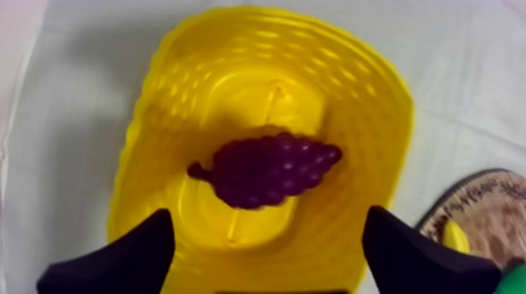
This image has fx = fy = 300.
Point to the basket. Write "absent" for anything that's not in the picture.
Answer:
(383, 102)
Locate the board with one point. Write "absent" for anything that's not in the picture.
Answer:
(485, 204)
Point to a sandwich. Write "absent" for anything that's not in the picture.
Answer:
absent
